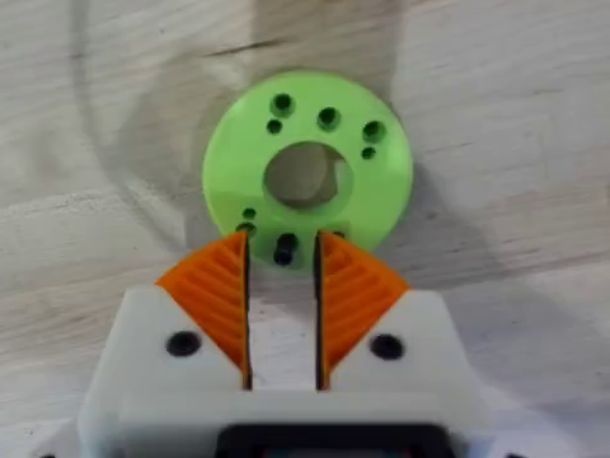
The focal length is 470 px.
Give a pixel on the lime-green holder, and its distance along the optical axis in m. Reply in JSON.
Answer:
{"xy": [364, 191], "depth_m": 0.199}

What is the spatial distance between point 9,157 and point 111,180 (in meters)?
0.047

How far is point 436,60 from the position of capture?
0.197 metres

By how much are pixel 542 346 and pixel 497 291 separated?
0.157ft

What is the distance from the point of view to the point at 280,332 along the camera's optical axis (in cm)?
25.5

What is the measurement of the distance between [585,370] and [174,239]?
0.241m

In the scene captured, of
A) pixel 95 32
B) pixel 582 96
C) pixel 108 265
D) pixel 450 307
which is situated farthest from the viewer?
pixel 450 307

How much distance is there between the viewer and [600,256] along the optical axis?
24.3 centimetres

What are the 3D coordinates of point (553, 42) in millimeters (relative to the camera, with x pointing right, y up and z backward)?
(101, 77, -197)

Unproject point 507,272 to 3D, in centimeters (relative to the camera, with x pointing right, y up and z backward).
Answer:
(10.3, -2.2, -24.5)

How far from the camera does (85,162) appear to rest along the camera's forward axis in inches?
8.19

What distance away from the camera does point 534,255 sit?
0.241 metres

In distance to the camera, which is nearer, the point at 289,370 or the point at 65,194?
the point at 65,194

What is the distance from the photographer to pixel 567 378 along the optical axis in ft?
0.913

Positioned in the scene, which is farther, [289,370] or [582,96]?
[289,370]

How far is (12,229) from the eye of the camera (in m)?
0.221

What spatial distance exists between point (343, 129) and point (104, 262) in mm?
138

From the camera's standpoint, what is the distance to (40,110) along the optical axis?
7.74 inches
